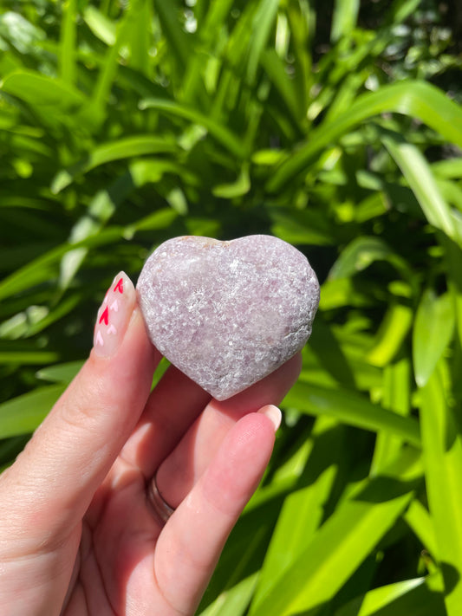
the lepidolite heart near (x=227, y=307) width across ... 44mm
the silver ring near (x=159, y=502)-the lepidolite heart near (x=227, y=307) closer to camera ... the lepidolite heart
